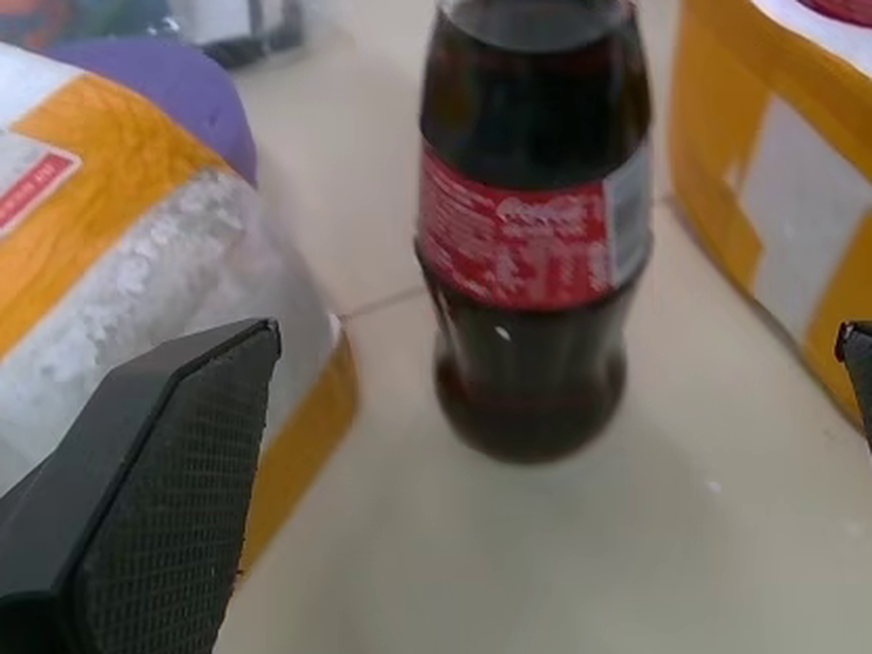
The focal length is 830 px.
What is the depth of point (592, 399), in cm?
23.1
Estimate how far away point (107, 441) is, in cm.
6.9
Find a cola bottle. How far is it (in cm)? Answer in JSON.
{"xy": [535, 101], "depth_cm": 15.3}
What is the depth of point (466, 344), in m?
0.204
